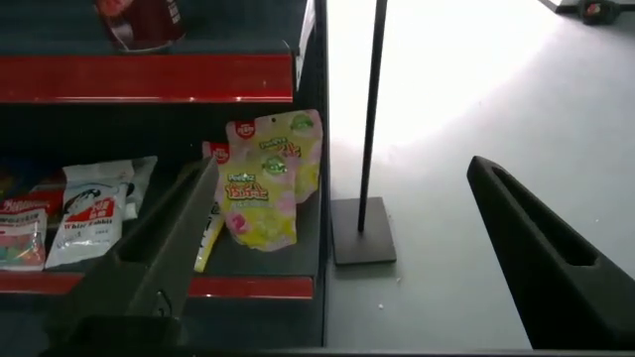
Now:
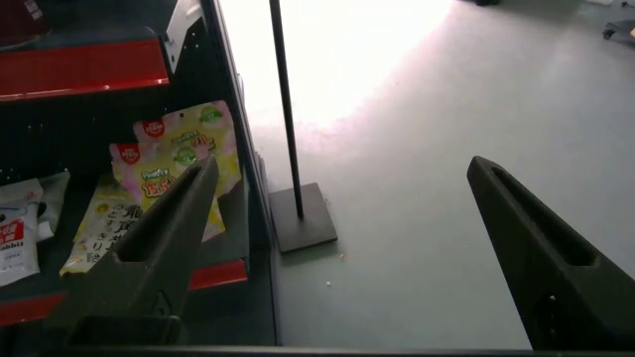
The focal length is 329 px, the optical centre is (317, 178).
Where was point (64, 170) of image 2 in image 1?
[154, 154]
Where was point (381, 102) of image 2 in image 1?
[460, 121]
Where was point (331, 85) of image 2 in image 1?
[408, 96]
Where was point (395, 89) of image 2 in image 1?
[477, 108]
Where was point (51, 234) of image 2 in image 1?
[135, 216]
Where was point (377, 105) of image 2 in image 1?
[455, 123]
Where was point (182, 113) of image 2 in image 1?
[274, 118]
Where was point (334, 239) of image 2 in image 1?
[393, 260]
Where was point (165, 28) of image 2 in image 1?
[297, 42]
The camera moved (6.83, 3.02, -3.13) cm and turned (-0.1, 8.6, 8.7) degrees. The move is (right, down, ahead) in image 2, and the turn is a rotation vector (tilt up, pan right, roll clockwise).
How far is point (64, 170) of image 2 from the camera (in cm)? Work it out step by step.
Same point in image 1: (154, 154)
Lens distortion: small
Without the rotation = (154, 154) rotated by (0.1, -8.6, -8.7) degrees = (85, 182)
Parallax in x = 85 - 64 = 21 px
Pixels from centre = 85 - 317 = -232 px
Depth = (focal length * move right - pixels from centre * move ahead) / parallax = (329 * 6.83 - (-232) * (-3.13)) / 21 = (2247.07 - 726.16) / 21 = 1520.91 / 21 = 72.4 cm
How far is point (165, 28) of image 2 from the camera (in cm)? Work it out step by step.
Same point in image 1: (297, 42)
Lens distortion: small
Without the rotation = (297, 42) rotated by (0.1, -8.6, -8.7) degrees = (226, 46)
Parallax in x = 226 - 165 = 61 px
Pixels from centre = 226 - 317 = -91 px
Depth = (focal length * move right - pixels from centre * move ahead) / parallax = (329 * 6.83 - (-91) * (-3.13)) / 61 = (2247.07 - 284.83) / 61 = 1962.24 / 61 = 32.2 cm
